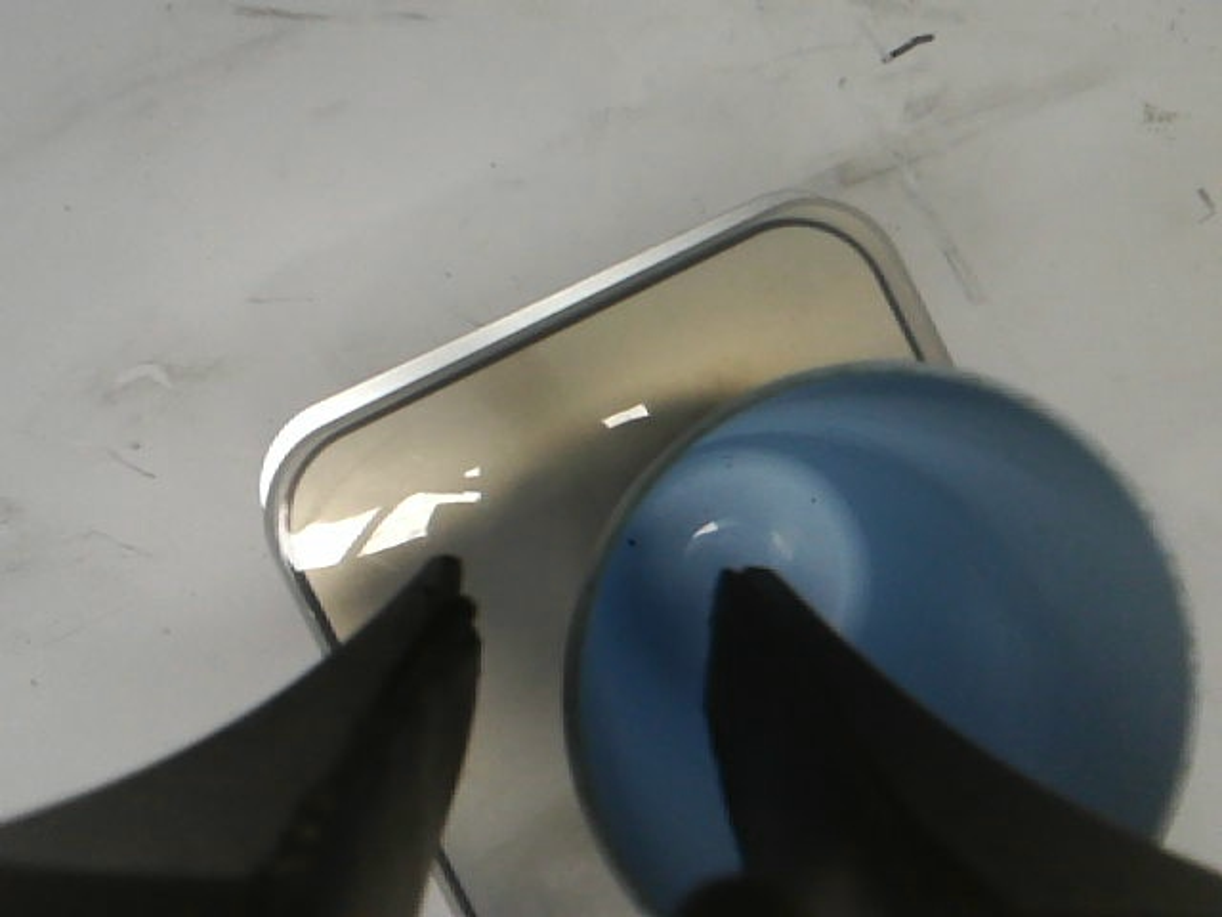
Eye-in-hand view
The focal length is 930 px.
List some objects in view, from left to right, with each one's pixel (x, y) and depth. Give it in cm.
beige rectangular tray: [510, 447], 18.6 cm
blue plastic cup: [969, 543], 15.8 cm

